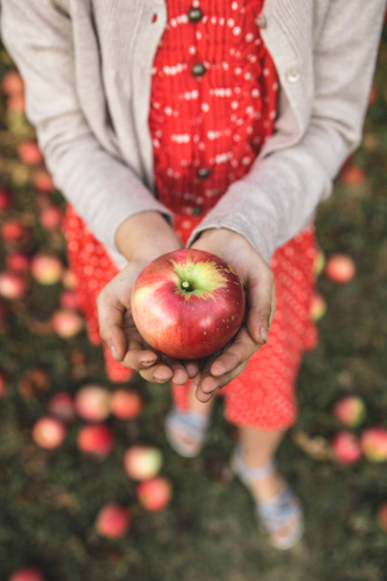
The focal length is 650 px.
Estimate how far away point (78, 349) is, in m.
1.052
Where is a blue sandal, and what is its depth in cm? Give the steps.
Location: (274, 505)
Edges: (236, 447), (296, 542)
Size in the image = √((296 - 236)² + (542 - 447)²) = 112 px
True size ≈ 16.0 cm
Depth = focal length · true size / size in the image = 650 · 16.0 / 112 = 92.9 cm
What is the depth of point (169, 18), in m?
0.551
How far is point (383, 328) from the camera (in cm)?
105.9
